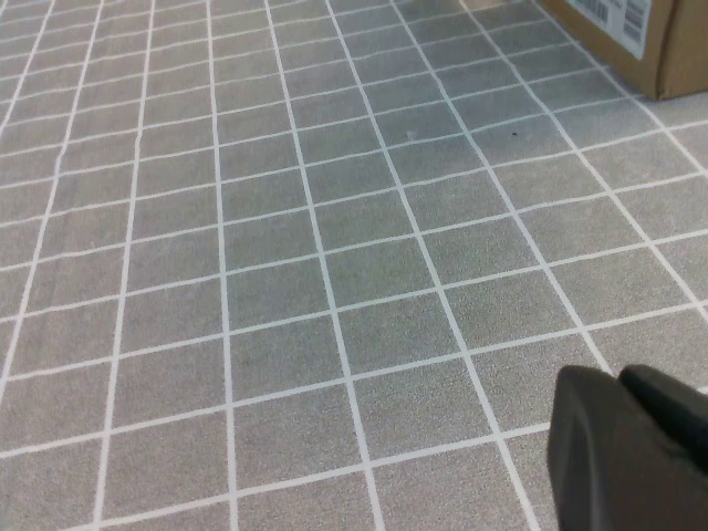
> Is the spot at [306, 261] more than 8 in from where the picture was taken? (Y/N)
Y
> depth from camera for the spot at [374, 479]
9 in
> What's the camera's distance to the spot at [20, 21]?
24 in
